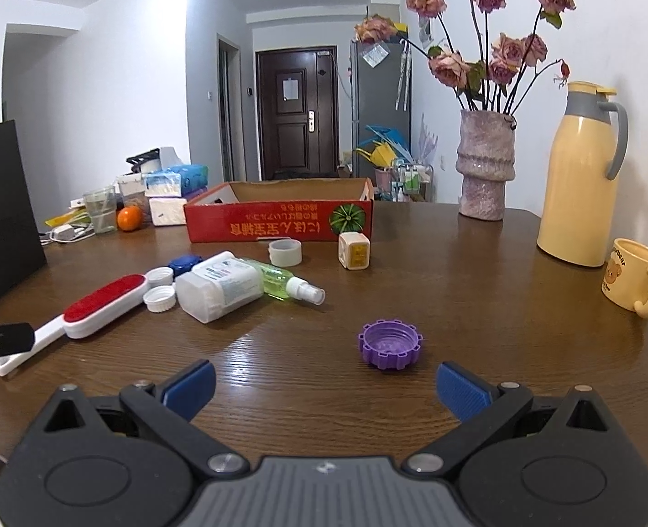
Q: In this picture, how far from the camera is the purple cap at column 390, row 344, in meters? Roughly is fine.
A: 0.28
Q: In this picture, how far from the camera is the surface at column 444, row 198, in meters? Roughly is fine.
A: 1.94
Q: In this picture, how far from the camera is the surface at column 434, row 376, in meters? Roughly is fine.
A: 0.26
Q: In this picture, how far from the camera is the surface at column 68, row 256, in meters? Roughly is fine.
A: 0.58
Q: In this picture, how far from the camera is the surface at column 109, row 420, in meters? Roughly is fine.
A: 0.07
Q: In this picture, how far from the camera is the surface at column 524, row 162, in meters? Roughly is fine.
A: 0.92
